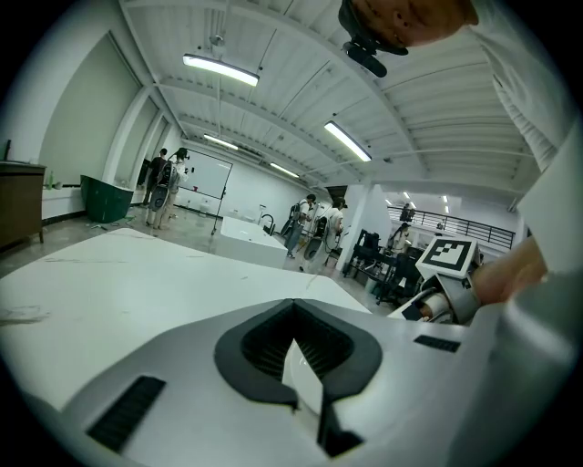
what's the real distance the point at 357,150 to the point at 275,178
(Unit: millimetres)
3341 mm.
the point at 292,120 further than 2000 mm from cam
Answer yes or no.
Yes.
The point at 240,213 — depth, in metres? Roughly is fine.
5.12 m.
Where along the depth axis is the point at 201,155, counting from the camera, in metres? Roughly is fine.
2.77 m.
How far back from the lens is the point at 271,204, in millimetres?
5371 mm.
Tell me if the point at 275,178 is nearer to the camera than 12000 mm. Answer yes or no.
Yes.
